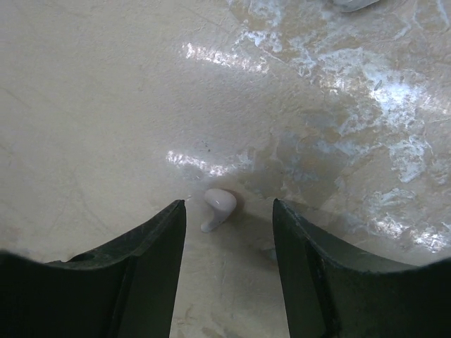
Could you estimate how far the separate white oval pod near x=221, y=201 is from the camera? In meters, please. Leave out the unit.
0.16
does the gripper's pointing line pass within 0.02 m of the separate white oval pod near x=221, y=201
Yes.
